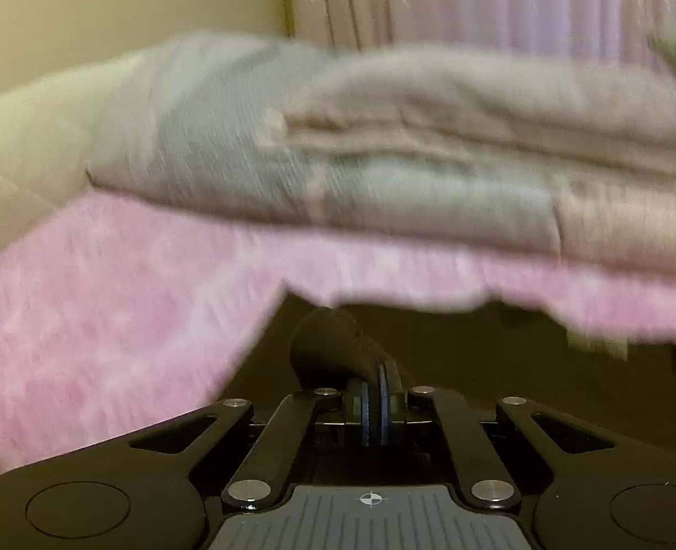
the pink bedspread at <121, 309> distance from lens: 350 mm
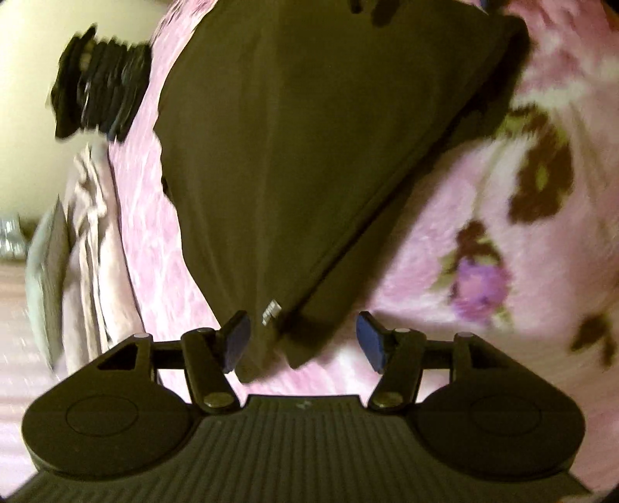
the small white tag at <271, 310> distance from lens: 187 mm
